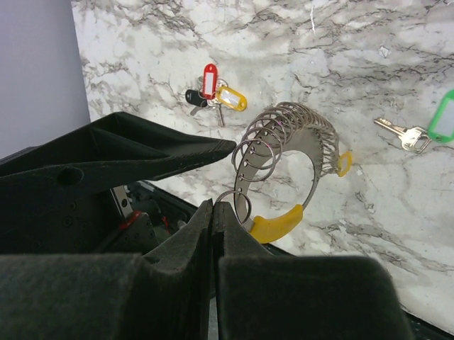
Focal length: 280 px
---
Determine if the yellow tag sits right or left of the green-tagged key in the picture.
left
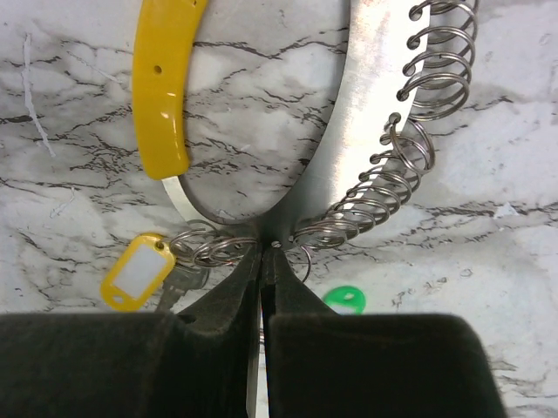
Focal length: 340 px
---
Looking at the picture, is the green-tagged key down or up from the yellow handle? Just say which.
down
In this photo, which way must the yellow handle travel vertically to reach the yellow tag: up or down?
down
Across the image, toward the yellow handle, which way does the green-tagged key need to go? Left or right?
left
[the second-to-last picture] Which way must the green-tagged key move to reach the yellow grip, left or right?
left
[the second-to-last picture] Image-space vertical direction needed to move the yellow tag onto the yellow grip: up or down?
down
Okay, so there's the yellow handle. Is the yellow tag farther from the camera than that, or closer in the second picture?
farther
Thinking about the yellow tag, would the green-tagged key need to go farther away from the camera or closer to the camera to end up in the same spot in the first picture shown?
farther
